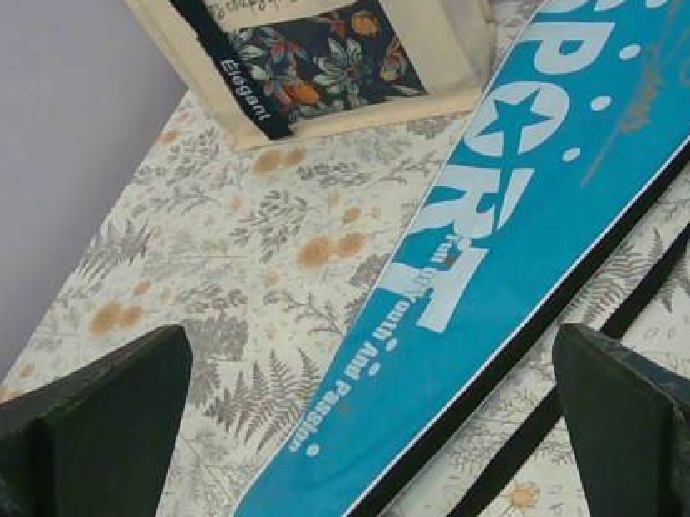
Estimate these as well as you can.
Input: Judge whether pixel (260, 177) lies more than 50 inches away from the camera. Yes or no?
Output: No.
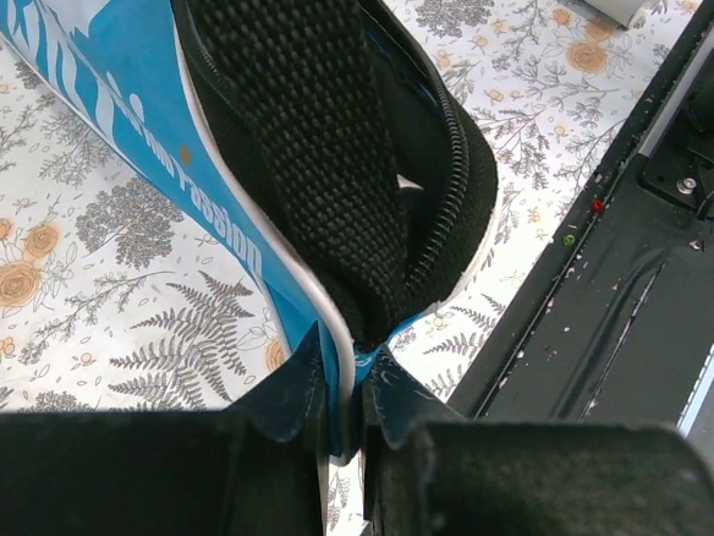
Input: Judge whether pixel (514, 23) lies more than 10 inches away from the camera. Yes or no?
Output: Yes.
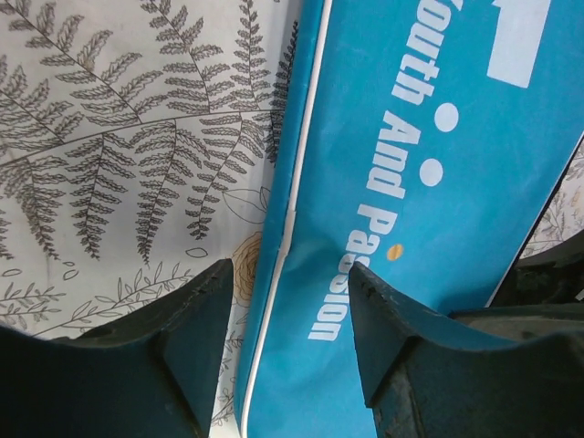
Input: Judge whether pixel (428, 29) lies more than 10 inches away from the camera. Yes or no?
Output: No.
